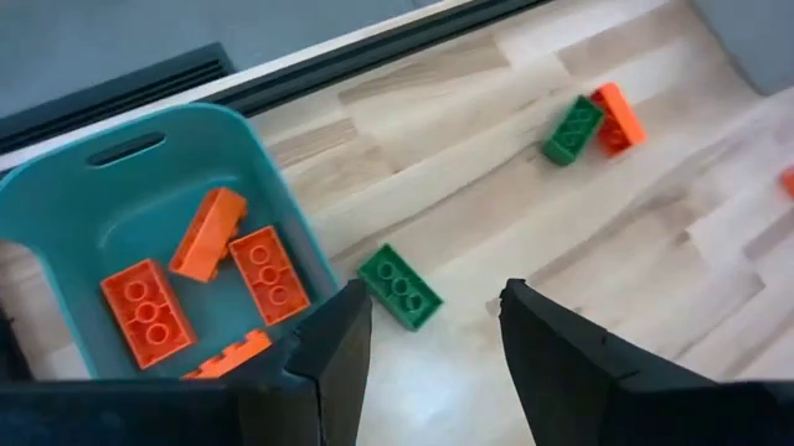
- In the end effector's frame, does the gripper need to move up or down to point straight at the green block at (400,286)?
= down
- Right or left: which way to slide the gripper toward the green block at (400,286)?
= left
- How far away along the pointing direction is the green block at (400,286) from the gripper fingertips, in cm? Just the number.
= 17.3
